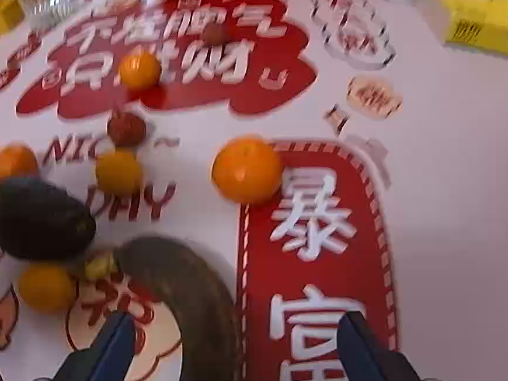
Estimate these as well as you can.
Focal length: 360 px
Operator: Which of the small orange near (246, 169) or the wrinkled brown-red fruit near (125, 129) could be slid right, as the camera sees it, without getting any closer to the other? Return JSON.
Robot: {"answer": "the small orange"}
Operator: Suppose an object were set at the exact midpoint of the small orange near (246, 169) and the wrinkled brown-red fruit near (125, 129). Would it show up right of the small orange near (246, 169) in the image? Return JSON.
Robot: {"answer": "no"}
